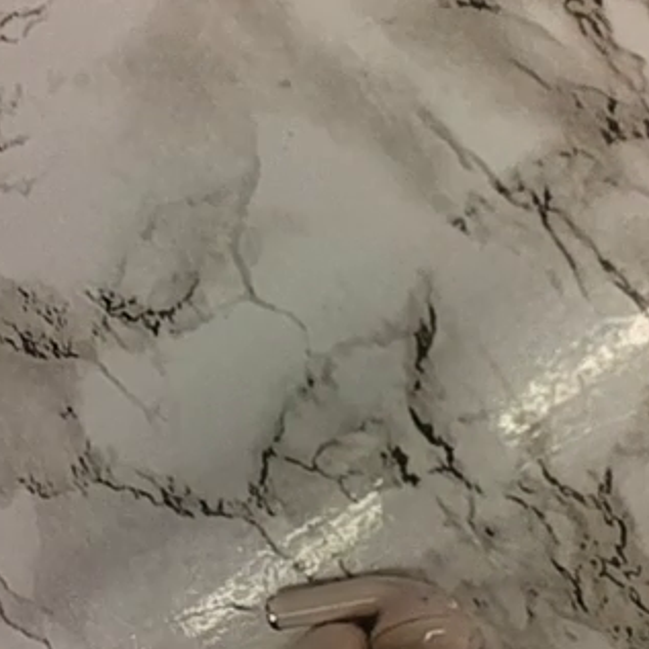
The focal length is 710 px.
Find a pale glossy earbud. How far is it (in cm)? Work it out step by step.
Pixel: (420, 633)
Edges: (270, 598), (481, 642)
Size in pixels = √((481 - 270)² + (642 - 598)²) = 216 px
True size ≈ 3.6 cm
Depth = focal length · true size / size in pixels = 710 · 3.6 / 216 = 11.8 cm
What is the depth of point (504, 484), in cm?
11.1
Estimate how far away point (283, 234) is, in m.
0.120
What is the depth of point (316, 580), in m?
0.114
